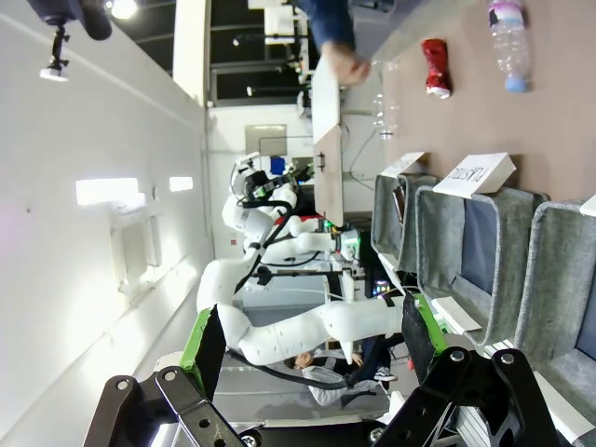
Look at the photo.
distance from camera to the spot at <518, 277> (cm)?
36.5 cm
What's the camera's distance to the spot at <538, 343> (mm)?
307 mm
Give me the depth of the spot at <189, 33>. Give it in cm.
434.5 cm
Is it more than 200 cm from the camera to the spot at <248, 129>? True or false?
true
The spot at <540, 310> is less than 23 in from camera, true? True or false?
true
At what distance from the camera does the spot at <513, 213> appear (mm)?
351 mm
